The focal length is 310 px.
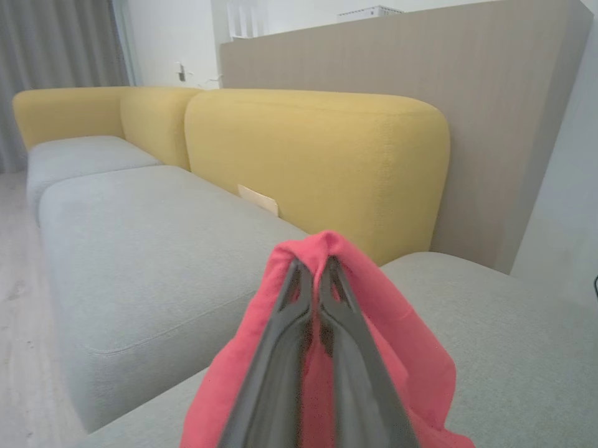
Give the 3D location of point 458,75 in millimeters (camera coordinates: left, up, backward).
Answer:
(-408, 381, -764)

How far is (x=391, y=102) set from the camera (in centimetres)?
68.8

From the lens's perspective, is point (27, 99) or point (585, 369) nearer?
point (585, 369)

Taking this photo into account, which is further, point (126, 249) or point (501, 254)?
point (501, 254)

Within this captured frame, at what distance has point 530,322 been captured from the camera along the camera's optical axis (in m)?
0.441

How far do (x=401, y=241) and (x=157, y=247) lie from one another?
1.919 feet

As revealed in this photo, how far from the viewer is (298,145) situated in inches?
32.98

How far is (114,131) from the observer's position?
237.4 cm

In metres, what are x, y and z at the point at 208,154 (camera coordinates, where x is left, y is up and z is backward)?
(0.381, 0.292, -1.314)

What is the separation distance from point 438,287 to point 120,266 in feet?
2.049

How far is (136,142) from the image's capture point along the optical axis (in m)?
2.126

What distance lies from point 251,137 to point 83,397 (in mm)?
803

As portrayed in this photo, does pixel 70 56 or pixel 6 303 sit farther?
pixel 70 56

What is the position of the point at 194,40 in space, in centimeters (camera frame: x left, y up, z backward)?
(60.8, 107.0, -181.5)

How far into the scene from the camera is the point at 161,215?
0.857 metres

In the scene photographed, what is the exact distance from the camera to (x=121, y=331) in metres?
0.490

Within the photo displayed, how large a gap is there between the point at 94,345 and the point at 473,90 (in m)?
0.959

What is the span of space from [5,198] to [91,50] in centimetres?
163.7

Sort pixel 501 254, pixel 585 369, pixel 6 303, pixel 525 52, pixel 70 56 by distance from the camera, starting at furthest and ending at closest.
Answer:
pixel 70 56 > pixel 6 303 > pixel 501 254 > pixel 525 52 > pixel 585 369

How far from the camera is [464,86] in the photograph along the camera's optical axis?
29.86 inches

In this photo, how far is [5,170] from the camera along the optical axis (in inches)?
108.31

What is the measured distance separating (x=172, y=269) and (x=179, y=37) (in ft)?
6.219

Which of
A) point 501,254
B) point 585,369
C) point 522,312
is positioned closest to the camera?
point 585,369
